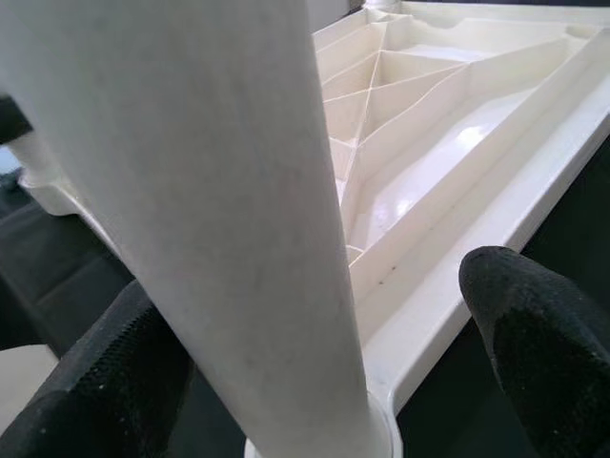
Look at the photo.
Estimate depth: the leg located at (192, 192). Report lengths in centimetres. Leave out the unit.
Answer:
5.5
What is the distance between the camera and pixel (580, 98) (centimetres)? Leave out the unit.
Answer:
26.5
Calculate the distance from the leg located at (192, 192) to pixel (38, 175). Report lengths in centimetres. Leave out the unit.
Answer:
32.1
Please compare pixel (470, 93) and pixel (266, 408) and say which is nearer to the camera.
Answer:
pixel (266, 408)
how far away is pixel (199, 285) from the camera in this shot
Report lengths in centimetres. Leave out the unit.
Answer:
6.3
Quick check: how far is pixel (580, 98) from pixel (199, 285) (centimetres)? Leave out the unit.
Answer:
30.3
Quick one: depth of pixel (493, 113) (centimetres)? Leave out the unit.
Answer:
29.1
distance camera pixel (38, 175)
Report lengths in centimetres. Leave out the unit.
Answer:
30.6
